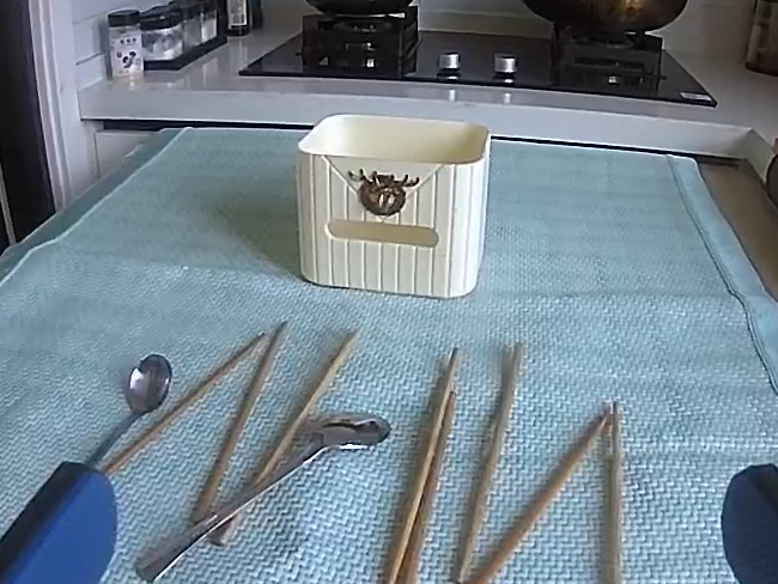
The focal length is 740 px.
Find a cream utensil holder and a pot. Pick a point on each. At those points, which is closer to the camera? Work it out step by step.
Cream utensil holder: pixel (390, 195), depth ≈ 61.8 cm
Pot: pixel (609, 1), depth ≈ 110.4 cm
Comparison: 61.8 < 110.4
Closer to the camera: cream utensil holder
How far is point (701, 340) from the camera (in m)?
0.603
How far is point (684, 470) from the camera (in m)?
0.455
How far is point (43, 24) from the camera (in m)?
0.979
